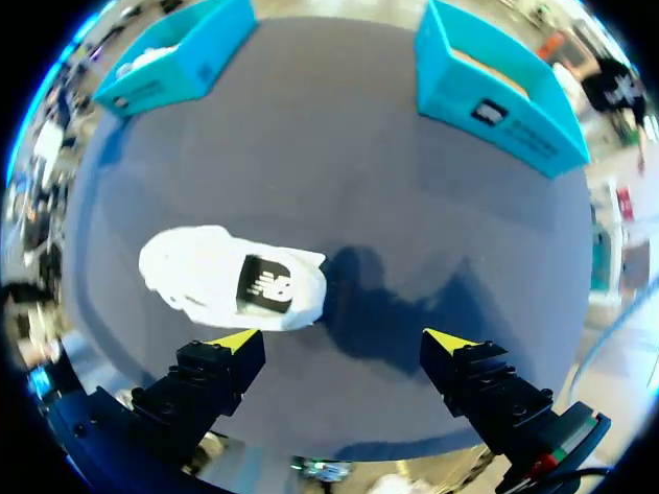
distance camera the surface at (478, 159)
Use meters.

0.299 meters.

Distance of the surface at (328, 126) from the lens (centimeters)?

30.2 centimeters.

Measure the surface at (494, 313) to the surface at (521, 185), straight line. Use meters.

Looks like 0.258 meters.

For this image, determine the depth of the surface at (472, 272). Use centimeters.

The camera is 28.7 centimeters from the surface at (472, 272).

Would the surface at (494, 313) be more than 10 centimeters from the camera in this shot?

Yes.

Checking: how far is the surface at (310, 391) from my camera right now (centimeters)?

I'd say 27.7 centimeters.

